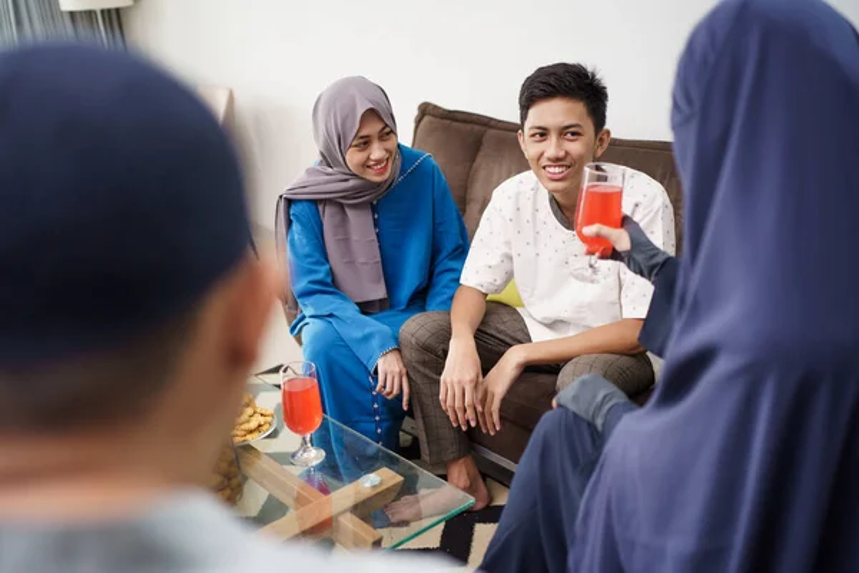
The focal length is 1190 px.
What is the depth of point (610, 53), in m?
2.548
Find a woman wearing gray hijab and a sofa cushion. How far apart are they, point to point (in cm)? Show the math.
Woman wearing gray hijab: at (365, 255), depth: about 249.4 cm
Sofa cushion: at (504, 158), depth: about 258.6 cm
Gap in the image plane: about 36.5 cm
Depth gap = 258.6 - 249.4 = 9.2 cm
Straight-line distance = sqrt(gap in the image plane^2 + depth gap^2) = sqrt(36.5^2 + 9.2^2) = 37.6 cm
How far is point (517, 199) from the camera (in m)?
2.290
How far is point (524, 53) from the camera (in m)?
2.710
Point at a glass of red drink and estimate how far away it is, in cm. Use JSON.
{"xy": [599, 206], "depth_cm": 188.7}
